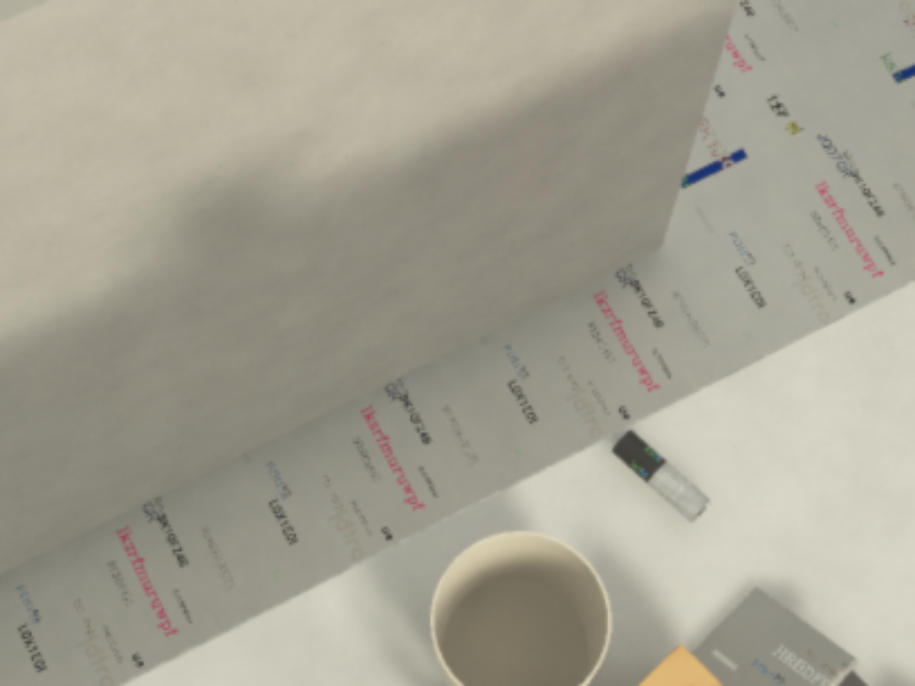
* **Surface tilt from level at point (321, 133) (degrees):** 90
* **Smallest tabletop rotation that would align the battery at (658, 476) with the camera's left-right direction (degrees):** 44
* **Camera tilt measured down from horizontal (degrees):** 71
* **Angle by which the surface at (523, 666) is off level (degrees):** 0
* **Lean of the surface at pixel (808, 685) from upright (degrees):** 61
